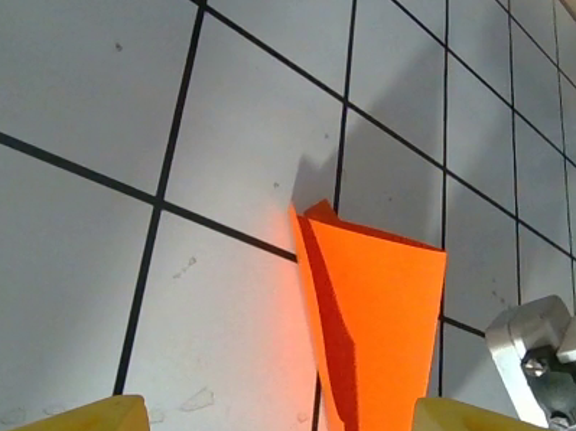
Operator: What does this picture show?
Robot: A bright orange folded sheet stands on pale tiles with dark grout lines, with yellowish gripper tips at the bottom edge and a silvery metal part at the right.
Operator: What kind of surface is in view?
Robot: It is a pale tiled surface with dark lines between the tiles.
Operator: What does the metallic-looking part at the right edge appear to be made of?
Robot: Silvery grey metal
Operator: Could you work out how far sideways the hand needs to shift to line up with the spot at <380, 329> (millimeters)?
Robot: right 51 millimeters
Operator: What is the forward (approach-axis) distance from the jaw tips to the spot at <380, 329> (millimeters)?
Robot: about 154 millimeters
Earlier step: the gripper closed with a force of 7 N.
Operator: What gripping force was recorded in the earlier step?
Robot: 7 N
